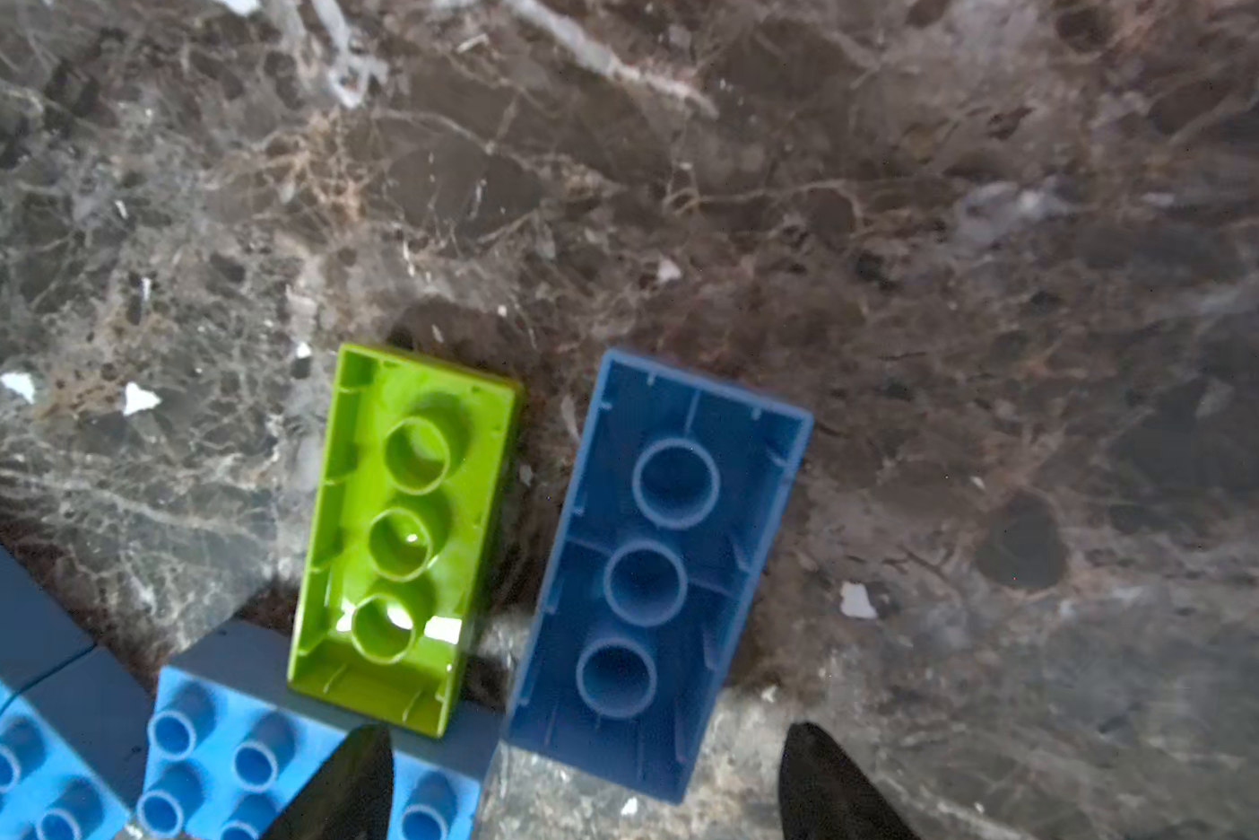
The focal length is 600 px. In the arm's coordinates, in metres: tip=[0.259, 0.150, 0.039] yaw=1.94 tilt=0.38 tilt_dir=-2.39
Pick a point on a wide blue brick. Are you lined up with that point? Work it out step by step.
Wide blue brick: at (35, 802)
Where the gripper would land: (584, 713)
Error right in the picture ≈ -0.112 m
Error up in the picture ≈ -0.025 m
Picture right, in the arm's axes = (cos(yaw), sin(yaw)) = (cos(1.94), sin(1.94)) = (-0.361, 0.933)
Picture up, in the arm's axes = (-sin(yaw), cos(yaw)) = (-0.933, -0.361)
Move = error right × picture right + error up × picture up = -0.112 × (-0.361, 0.933) + (-0.025) × (-0.933, -0.361) = (0.064, -0.095) m
Target = tip + move = (0.259, 0.150) + (0.064, -0.095) = (0.323, 0.055) m
Length of the move = √(0.064² + (-0.095)²) = 0.115 m
Lined up (within 0.02 m)? 0.115 ≥ 0.02, so no
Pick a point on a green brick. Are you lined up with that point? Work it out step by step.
Green brick: at (423, 417)
Where the gripper would land: (584, 713)
Error right in the picture ≈ -0.028 m
Error up in the picture ≈ 0.049 m
Picture right, in the arm's axes = (cos(yaw), sin(yaw)) = (cos(1.94), sin(1.94)) = (-0.361, 0.933)
Picture up, in the arm's axes = (-sin(yaw), cos(yaw)) = (-0.933, -0.361)
Move = error right × picture right + error up × picture up = -0.028 × (-0.361, 0.933) + 0.049 × (-0.933, -0.361) = (-0.036, -0.044) m
Target = tip + move = (0.259, 0.150) + (-0.036, -0.044) = (0.223, 0.106) m
Length of the move = √((-0.036)² + (-0.044)²) = 0.057 m
Lined up (within 0.02 m)? 0.057 ≥ 0.02, so no
